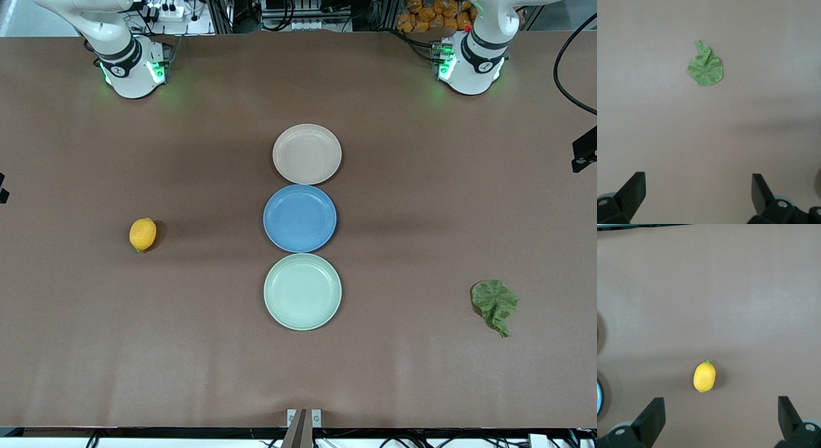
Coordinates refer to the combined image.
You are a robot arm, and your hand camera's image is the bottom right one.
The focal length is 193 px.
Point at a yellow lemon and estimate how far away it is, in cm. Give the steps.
Position in the image: (705, 376)
Edge pixels: (701, 392), (708, 361)
Size in the image = √((708 - 701)² + (392 - 361)²) = 32 px
Physical size ≈ 9.1 cm
Depth = focal length × physical size / size in the image = 193 × 9.1 / 32 = 54.9 cm
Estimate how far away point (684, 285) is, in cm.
59.7
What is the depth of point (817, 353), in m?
0.584
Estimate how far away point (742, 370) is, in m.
0.593
